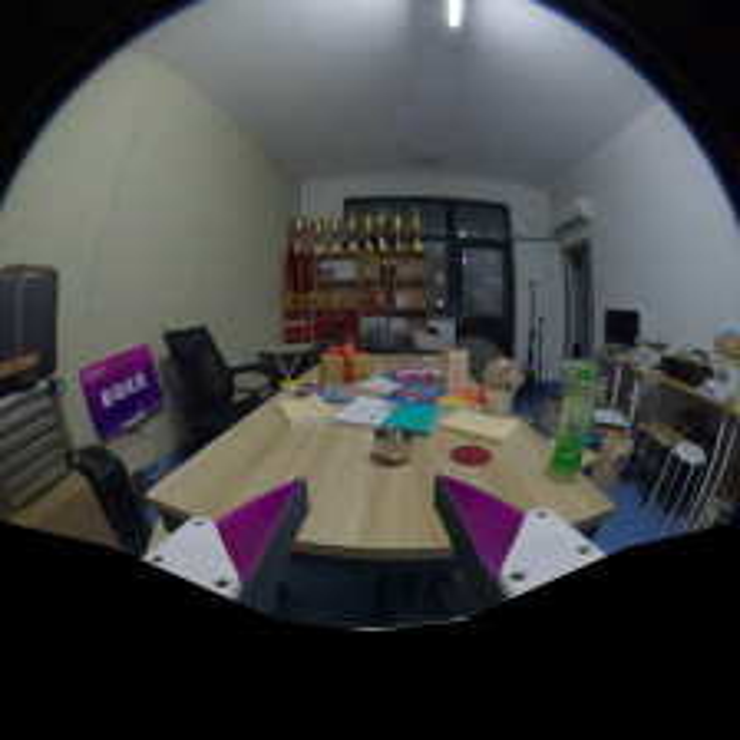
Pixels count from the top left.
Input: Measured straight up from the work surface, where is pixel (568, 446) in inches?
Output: 2.9
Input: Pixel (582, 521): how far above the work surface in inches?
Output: 0.0
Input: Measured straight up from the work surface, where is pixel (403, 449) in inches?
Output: 1.4
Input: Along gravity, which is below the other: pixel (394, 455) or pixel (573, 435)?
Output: pixel (394, 455)
